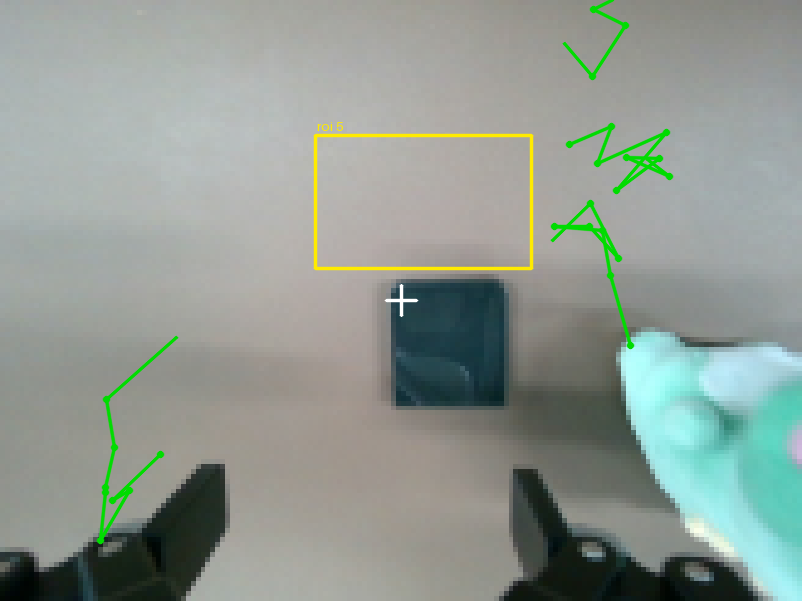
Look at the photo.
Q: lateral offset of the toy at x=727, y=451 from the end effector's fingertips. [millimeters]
Right by 153mm.

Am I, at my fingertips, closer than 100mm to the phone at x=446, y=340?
No.

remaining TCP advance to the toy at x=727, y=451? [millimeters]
44mm.

